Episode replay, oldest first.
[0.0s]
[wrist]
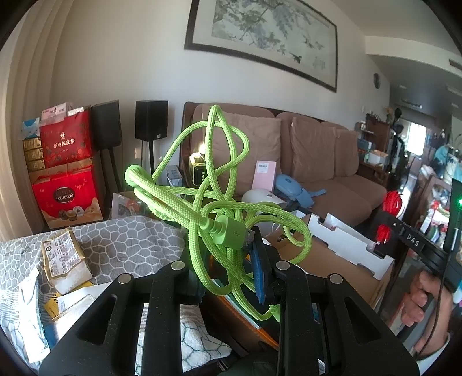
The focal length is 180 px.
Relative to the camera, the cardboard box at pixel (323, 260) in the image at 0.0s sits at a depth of 33.7 cm.
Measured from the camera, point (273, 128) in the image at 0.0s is 112.6 cm away.
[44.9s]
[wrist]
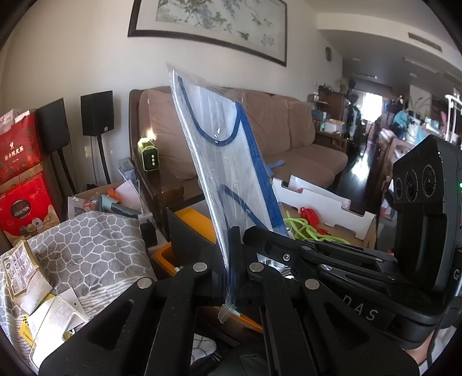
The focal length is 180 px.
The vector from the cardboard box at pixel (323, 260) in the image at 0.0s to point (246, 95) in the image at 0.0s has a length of 123.3 cm.
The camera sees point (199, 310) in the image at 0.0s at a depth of 26.0 cm.
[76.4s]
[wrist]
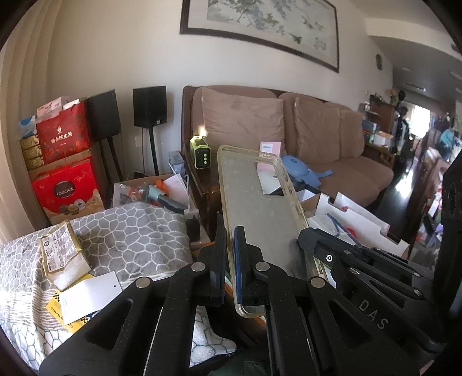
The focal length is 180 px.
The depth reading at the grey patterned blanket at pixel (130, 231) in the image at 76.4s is 33.5 cm.
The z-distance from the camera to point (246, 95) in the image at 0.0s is 122.6 cm.
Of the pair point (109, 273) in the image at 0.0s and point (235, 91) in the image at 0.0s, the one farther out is point (235, 91) in the image at 0.0s.
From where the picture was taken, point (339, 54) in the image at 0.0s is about 142.8 cm away.
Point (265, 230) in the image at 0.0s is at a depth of 43.8 cm.
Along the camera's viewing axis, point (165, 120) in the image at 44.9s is 84.3 cm out.
